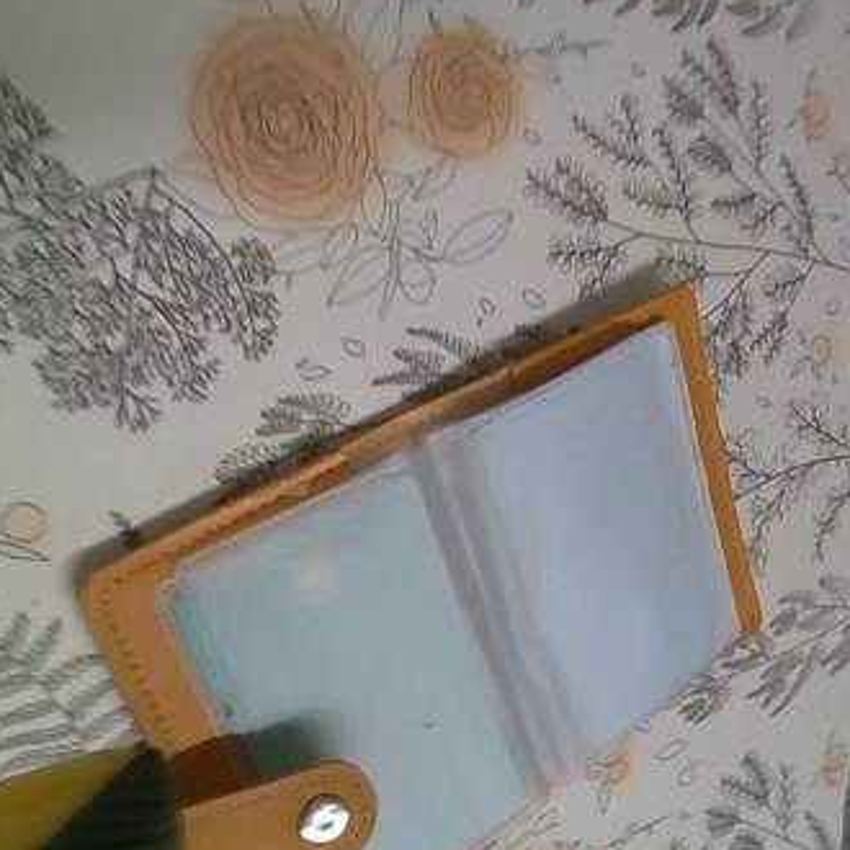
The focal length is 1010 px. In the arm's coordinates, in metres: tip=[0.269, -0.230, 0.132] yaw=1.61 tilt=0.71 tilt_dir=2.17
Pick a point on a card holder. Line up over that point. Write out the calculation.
Card holder: pixel (452, 606)
Spot straight below the gripper: (149, 571)
Error right in the image ≈ 0.063 m
Error up in the image ≈ -0.017 m
Image right, in the arm's axes = (cos(yaw), sin(yaw)) = (cos(1.61), sin(1.61)) = (-0.039, 0.999)
Image up, in the arm's axes = (-sin(yaw), cos(yaw)) = (-0.999, -0.039)
Move = error right × image right + error up × image up = 0.063 × (-0.039, 0.999) + (-0.017) × (-0.999, -0.039) = (0.015, 0.064) m
Goal = tip + move = (0.269, -0.230) + (0.015, 0.064) = (0.284, -0.166) m
Length of the move = √(0.015² + 0.064²) = 0.066 m
Lined up before moving (within 0.02 m)? 0.066 ≥ 0.02, so no
